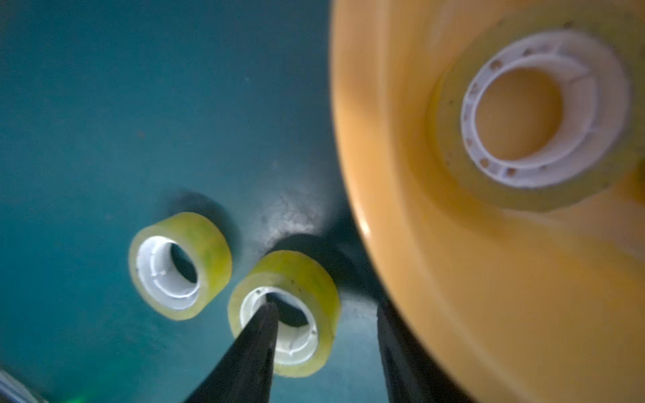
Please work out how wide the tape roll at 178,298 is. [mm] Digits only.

50

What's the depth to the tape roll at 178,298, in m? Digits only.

0.113

